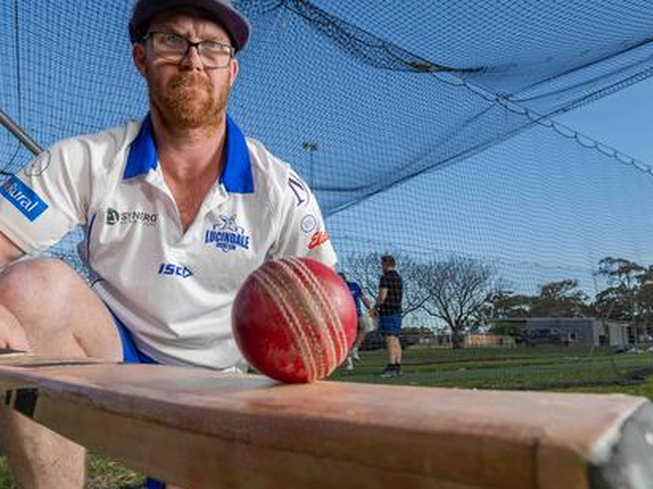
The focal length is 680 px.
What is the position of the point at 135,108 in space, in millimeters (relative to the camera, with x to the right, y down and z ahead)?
(-2009, -1429, 7158)

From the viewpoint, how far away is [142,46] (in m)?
2.31

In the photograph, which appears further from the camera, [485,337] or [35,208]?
[485,337]

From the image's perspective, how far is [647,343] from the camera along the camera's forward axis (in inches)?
543

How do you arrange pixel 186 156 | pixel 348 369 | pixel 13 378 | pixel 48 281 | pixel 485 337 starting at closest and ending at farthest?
pixel 13 378, pixel 48 281, pixel 186 156, pixel 348 369, pixel 485 337

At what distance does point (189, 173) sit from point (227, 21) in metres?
0.52

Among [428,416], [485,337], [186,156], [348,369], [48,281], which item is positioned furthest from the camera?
[485,337]

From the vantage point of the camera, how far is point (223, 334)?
2.27 meters

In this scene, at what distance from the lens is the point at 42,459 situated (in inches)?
73.2

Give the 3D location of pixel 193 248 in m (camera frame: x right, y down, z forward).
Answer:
(-0.44, 0.01, 2.23)

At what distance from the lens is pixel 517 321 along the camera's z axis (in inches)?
590

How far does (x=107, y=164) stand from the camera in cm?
222

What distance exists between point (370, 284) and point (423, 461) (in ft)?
43.5

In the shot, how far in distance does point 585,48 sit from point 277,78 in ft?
12.6

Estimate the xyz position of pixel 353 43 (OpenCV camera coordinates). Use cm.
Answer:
(34, -254, 868)

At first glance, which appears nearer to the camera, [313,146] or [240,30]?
[240,30]

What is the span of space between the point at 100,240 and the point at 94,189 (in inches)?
6.5

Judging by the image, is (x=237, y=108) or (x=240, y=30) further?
(x=237, y=108)

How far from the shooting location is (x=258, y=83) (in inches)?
344

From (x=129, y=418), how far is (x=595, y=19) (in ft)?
27.0

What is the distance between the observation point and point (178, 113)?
2.20 m

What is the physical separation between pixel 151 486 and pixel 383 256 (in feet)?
28.8

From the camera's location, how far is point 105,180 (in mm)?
2201
